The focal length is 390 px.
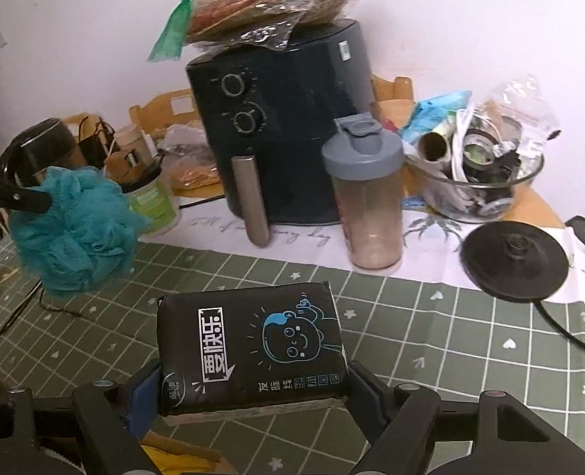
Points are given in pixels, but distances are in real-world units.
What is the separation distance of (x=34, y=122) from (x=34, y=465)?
6.049 ft

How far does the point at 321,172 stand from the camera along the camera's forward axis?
542 mm

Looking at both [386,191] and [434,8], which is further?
[434,8]

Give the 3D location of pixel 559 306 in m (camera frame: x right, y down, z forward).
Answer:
(0.320, 0.073, 0.388)

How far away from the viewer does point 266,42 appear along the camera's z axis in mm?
430

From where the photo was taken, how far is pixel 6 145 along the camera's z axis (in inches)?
65.62

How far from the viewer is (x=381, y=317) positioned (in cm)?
44.6

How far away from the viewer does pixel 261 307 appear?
137mm

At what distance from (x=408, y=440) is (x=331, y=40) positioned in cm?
49.8

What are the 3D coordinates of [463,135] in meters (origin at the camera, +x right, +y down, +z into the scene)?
(0.213, -0.128, 0.450)

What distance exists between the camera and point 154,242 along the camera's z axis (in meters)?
0.688

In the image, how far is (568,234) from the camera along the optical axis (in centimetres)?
46.7

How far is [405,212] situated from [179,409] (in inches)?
21.25

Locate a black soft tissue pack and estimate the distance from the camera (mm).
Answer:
(251, 350), 128 mm

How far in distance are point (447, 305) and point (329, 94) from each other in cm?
30.1

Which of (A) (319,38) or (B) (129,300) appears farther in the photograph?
(B) (129,300)

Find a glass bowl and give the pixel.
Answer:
[483,180]

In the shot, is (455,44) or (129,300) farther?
(455,44)

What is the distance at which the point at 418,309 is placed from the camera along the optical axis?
44.4cm
